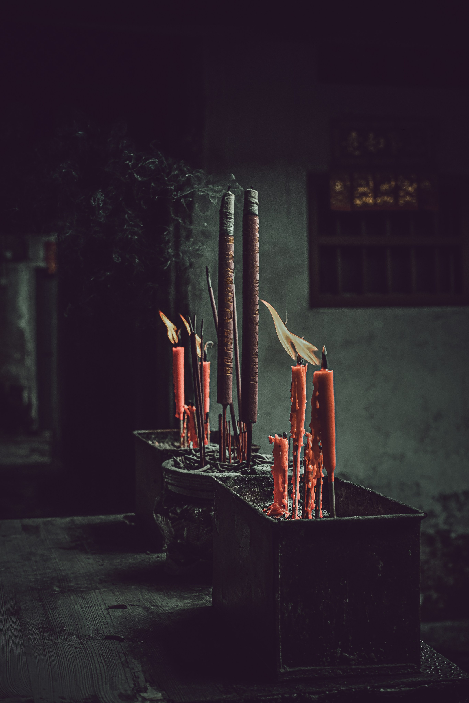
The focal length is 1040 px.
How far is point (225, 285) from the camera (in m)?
1.61
